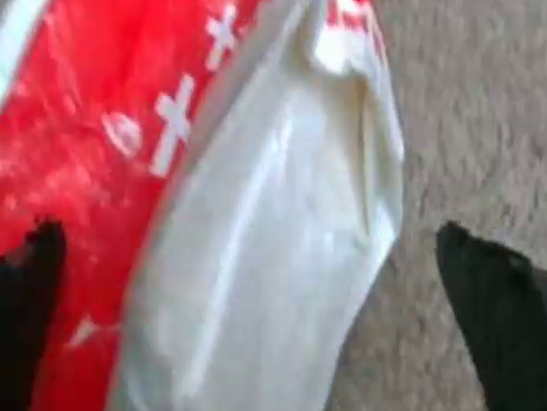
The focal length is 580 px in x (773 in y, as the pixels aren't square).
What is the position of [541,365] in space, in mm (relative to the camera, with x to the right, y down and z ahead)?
(47, 21, 105)

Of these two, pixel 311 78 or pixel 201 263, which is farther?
pixel 311 78

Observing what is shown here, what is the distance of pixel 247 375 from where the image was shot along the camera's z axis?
0.116 metres

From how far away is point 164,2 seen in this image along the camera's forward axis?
0.458 ft

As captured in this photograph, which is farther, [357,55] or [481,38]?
[481,38]

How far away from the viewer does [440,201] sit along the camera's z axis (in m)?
0.165

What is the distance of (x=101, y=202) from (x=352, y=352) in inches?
2.69

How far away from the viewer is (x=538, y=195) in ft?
0.572

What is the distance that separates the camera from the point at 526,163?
176 millimetres

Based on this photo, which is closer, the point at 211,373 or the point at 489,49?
the point at 211,373

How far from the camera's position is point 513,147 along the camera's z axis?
0.176m

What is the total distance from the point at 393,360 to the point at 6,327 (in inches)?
3.72

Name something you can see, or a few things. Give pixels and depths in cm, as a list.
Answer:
- red-white snack packet [196, 222]: 11.4 cm

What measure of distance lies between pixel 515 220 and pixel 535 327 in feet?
0.222

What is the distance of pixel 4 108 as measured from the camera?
4.80 inches

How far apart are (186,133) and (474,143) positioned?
0.287ft

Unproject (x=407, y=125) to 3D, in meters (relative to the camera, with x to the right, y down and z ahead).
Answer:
(0.037, -0.016, 0.168)

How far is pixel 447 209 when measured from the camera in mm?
165
